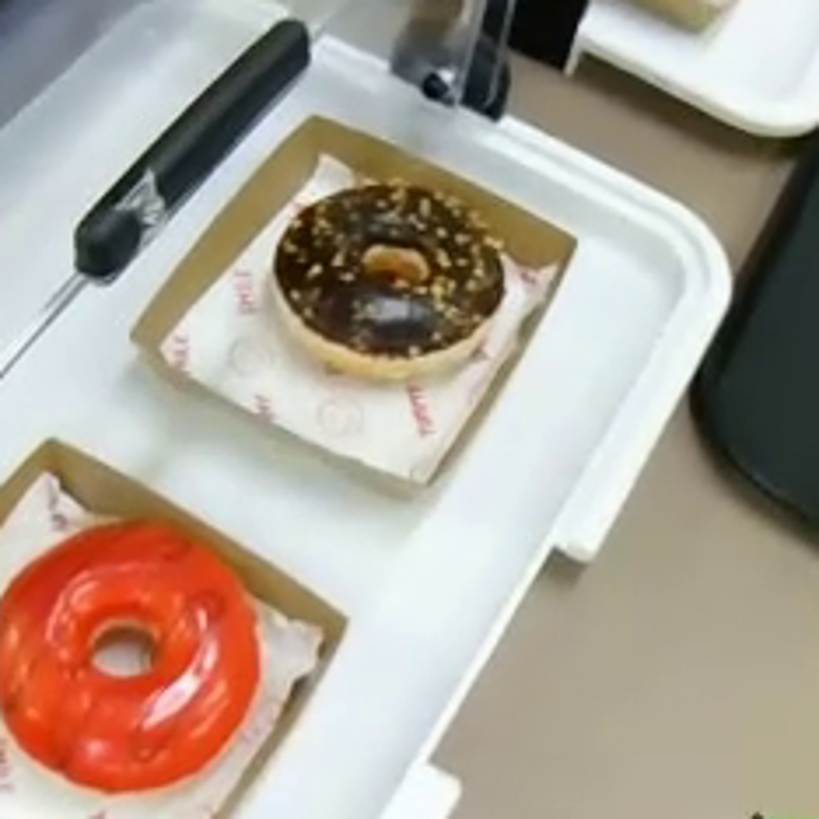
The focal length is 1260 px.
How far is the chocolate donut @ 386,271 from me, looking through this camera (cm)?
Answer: About 50cm from the camera.
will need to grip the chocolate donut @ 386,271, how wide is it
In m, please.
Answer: Best guess: 0.09m.
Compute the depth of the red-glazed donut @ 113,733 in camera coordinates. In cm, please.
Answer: Maybe 40cm.
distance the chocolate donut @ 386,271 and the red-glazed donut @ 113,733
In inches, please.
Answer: They're about 9in apart.
